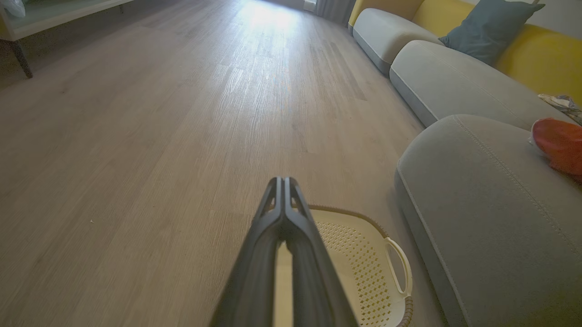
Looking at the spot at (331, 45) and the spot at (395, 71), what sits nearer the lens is the spot at (395, 71).
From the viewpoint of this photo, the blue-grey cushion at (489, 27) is 1359 millimetres away.
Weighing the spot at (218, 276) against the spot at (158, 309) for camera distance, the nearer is the spot at (158, 309).
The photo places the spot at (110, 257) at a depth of 447 millimetres.
